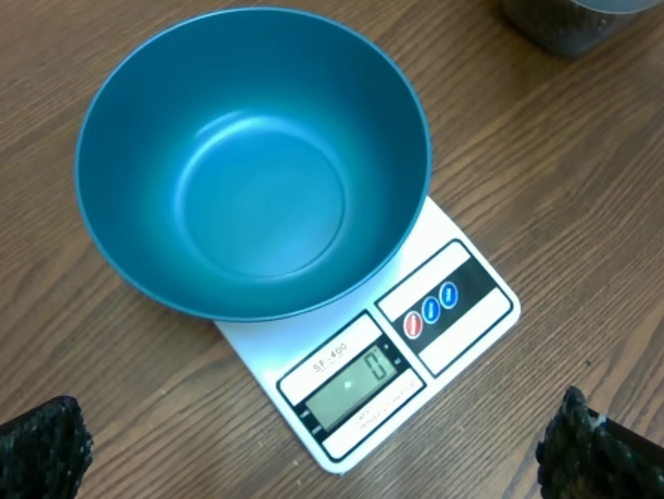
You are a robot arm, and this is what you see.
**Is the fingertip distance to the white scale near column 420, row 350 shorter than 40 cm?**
yes

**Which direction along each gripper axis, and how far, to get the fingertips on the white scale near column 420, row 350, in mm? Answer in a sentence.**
Measured from the fingertips in the gripper's own frame, the white scale near column 420, row 350 lies 56 mm to the right, 102 mm down and 157 mm forward.

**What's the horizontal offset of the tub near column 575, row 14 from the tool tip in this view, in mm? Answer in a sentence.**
The lateral move that lines the hand up with the tub near column 575, row 14 is 171 mm to the right.

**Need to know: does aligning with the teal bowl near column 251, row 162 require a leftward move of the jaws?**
yes

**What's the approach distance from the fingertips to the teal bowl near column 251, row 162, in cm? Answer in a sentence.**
The remaining forward travel before the fingers are even with the teal bowl near column 251, row 162 is 22.1 cm.

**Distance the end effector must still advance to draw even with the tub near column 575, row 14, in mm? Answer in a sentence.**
Along where the gripper points, the separation between its tips and the tub near column 575, row 14 is 294 mm.

